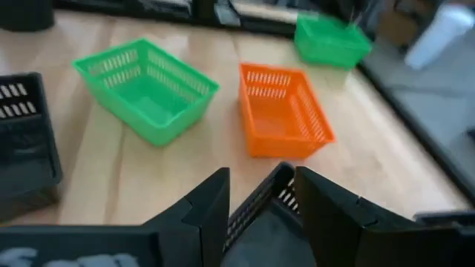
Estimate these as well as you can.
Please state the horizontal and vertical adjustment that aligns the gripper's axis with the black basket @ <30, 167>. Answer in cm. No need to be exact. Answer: left: 23 cm, down: 6 cm
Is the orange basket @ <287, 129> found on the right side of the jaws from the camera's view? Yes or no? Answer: yes
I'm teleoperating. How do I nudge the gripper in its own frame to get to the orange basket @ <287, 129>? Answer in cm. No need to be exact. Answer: right: 7 cm, down: 7 cm, forward: 26 cm
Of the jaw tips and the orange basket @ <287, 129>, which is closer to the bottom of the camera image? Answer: the jaw tips
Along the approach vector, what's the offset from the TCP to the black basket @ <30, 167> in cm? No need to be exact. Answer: 12 cm
